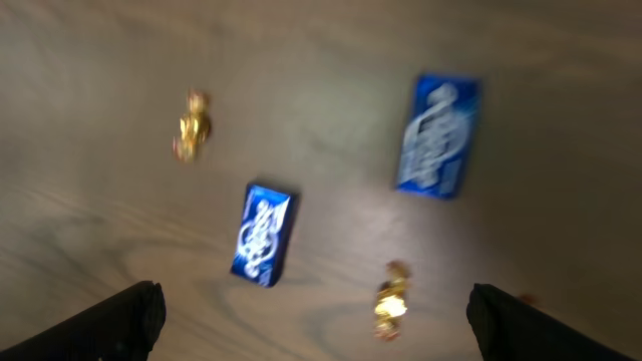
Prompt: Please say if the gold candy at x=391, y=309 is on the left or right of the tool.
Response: It's right for the gold candy at x=391, y=309.

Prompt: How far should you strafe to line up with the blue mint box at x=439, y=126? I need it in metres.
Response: My estimate is 0.072 metres to the right.

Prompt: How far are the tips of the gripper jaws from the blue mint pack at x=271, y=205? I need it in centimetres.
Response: Looks like 15.4 centimetres.

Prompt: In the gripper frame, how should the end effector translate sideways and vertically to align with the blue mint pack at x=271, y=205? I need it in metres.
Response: You'd move 0.039 metres to the left and 0.058 metres down.

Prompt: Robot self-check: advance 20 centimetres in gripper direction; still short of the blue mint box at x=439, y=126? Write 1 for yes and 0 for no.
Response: 0

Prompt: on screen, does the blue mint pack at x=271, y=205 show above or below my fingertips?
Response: In the photo, the blue mint pack at x=271, y=205 is above the fingertips.

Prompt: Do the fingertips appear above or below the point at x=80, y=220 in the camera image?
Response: In the camera image, the fingertips are below the point at x=80, y=220.

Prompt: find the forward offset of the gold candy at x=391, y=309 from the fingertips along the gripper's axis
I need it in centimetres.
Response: Around 10.0 centimetres to go.

